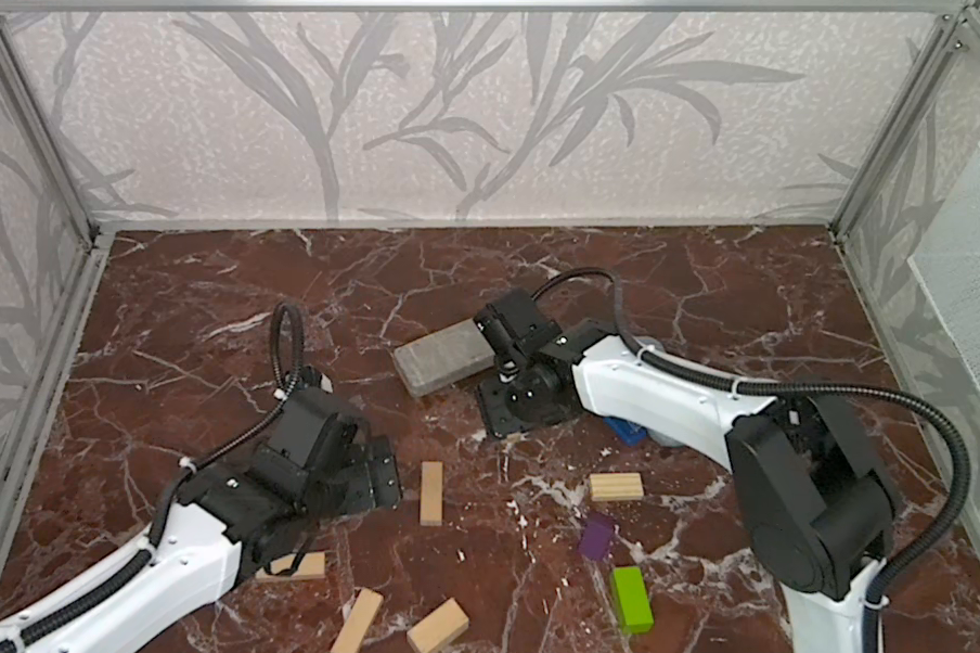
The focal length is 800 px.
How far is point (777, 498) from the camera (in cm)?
52.6
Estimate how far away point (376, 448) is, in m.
0.78
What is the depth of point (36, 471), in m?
0.99
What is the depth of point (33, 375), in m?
1.13
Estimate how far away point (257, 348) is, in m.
1.10
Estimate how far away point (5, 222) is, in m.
1.08
